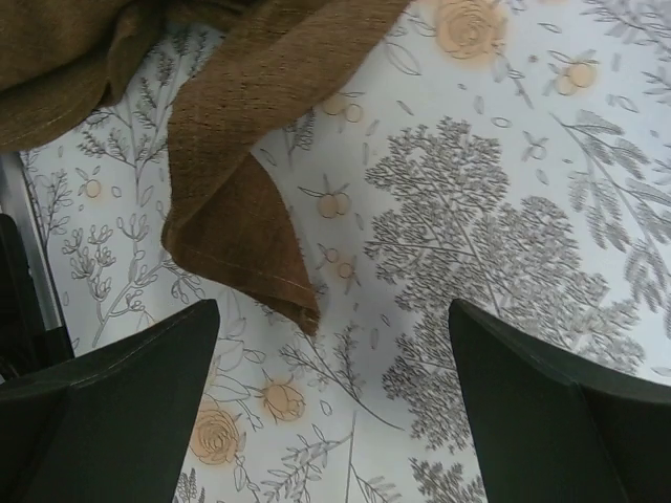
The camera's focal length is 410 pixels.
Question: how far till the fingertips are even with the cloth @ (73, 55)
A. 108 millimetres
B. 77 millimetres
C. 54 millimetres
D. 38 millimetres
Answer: A. 108 millimetres

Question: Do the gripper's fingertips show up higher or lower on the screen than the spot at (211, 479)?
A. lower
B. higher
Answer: B. higher

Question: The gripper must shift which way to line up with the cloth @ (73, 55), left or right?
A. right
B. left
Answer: B. left

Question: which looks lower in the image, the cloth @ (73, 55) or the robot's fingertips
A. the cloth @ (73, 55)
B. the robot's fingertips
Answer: B. the robot's fingertips

